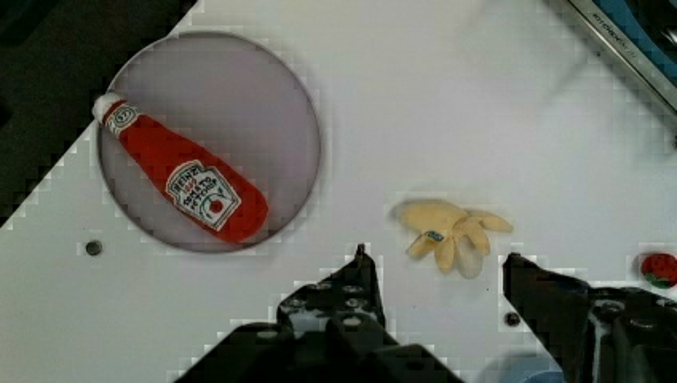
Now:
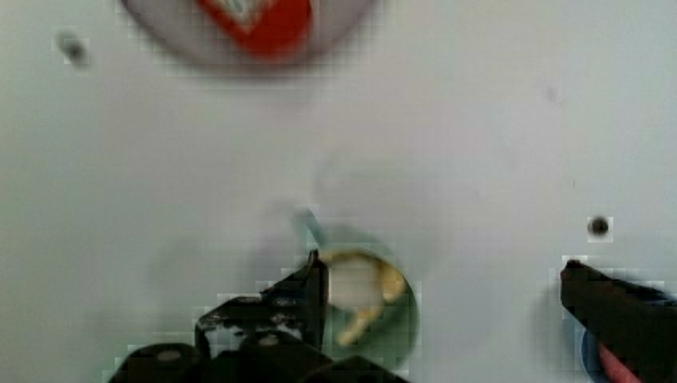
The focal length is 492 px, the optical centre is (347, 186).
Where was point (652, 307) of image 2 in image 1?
on the gripper
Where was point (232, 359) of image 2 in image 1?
on the gripper
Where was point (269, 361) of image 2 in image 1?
on the gripper
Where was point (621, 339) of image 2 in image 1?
on the gripper
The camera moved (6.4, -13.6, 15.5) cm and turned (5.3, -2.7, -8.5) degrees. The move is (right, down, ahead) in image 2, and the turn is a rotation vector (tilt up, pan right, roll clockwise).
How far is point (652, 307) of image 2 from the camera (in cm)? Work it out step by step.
Same point in image 1: it moves with the camera, so can't triangulate
Estimated depth: about 12.9 cm
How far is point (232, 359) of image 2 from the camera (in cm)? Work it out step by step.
Same point in image 1: it moves with the camera, so can't triangulate
Estimated depth: about 10.3 cm
